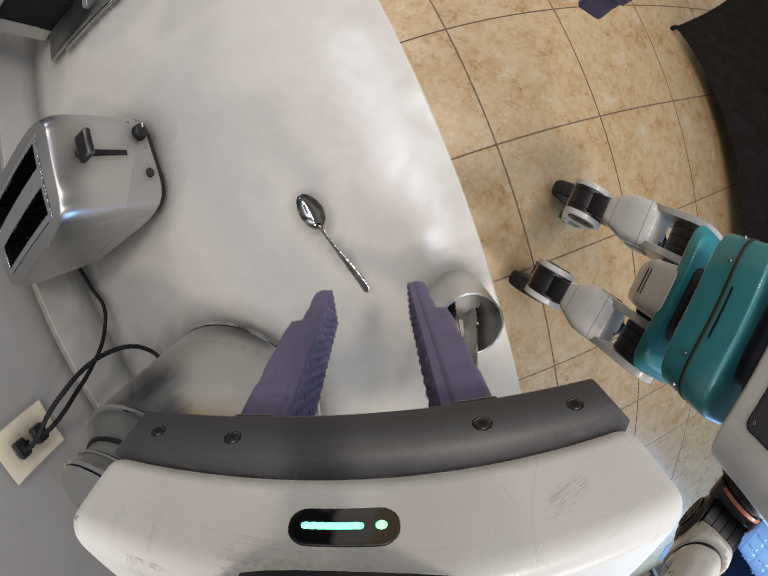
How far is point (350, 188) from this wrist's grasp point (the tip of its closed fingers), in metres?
0.202

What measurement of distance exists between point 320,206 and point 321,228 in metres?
0.025

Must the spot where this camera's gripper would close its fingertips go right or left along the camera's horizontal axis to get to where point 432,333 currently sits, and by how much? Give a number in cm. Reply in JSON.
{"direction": "right", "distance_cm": 2.7}

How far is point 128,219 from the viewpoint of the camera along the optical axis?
320mm

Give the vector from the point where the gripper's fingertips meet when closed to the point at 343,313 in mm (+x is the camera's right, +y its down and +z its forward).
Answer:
(-43, 22, 204)

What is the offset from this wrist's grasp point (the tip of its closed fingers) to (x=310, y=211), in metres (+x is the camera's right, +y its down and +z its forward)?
(-0.078, -0.098, 0.165)

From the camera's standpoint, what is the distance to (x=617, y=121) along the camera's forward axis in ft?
3.532

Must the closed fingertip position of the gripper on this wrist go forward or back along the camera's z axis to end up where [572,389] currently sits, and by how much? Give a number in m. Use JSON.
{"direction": "back", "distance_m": 0.135}

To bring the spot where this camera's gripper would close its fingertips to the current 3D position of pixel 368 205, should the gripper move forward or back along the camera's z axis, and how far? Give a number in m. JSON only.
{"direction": "forward", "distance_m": 0.162}

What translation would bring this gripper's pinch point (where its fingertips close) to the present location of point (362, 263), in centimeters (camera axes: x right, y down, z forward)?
(-1.8, -3.9, 18.3)

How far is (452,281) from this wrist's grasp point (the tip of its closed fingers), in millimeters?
163

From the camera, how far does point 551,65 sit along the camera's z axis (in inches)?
40.73

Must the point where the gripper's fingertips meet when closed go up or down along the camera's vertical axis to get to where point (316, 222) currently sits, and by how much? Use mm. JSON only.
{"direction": "up", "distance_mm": 85}

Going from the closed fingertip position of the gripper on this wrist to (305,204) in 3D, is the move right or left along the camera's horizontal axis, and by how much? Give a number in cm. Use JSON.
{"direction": "left", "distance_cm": 8.3}

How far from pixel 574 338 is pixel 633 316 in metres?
0.883

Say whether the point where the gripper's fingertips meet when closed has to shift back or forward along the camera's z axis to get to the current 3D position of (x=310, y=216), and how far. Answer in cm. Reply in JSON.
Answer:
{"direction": "forward", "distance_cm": 16.6}

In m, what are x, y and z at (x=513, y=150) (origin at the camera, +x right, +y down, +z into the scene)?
(0.507, -0.538, 1.162)

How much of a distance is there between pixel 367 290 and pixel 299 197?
5.34 inches

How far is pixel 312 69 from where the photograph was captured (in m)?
0.323

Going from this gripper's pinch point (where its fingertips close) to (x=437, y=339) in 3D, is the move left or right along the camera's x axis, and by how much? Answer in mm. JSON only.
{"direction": "right", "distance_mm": 29}
